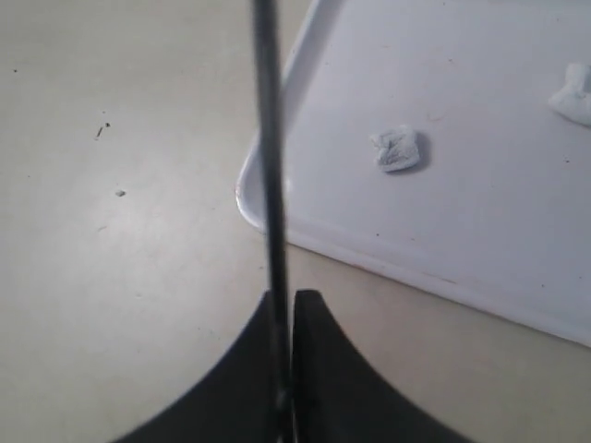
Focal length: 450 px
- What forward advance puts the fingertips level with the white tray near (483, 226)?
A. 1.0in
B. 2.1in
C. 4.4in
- C. 4.4in
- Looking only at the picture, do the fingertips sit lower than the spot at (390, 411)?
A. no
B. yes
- A. no
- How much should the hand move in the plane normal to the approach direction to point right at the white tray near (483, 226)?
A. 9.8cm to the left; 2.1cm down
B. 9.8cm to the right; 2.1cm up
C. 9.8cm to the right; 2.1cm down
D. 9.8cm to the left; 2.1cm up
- C. 9.8cm to the right; 2.1cm down
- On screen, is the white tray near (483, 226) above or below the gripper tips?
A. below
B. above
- B. above
